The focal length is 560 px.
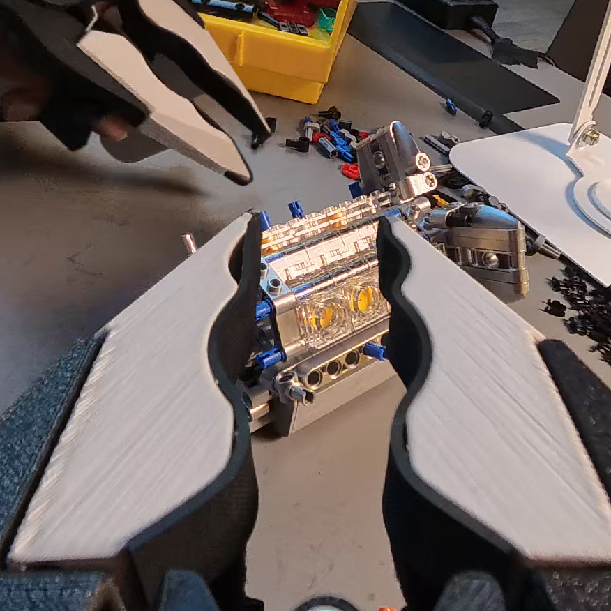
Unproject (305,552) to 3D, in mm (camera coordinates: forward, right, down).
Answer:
(191, 0, 82)

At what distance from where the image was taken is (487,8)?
59.1cm

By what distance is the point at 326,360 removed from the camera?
0.182m

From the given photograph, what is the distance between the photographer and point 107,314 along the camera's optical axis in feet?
0.826

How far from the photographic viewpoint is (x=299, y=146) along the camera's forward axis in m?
0.368

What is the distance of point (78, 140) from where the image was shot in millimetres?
282

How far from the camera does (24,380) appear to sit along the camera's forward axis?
0.224m

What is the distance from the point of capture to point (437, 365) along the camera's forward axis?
0.294ft

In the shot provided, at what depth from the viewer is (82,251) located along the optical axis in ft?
0.913

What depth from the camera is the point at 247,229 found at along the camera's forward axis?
12.6 centimetres
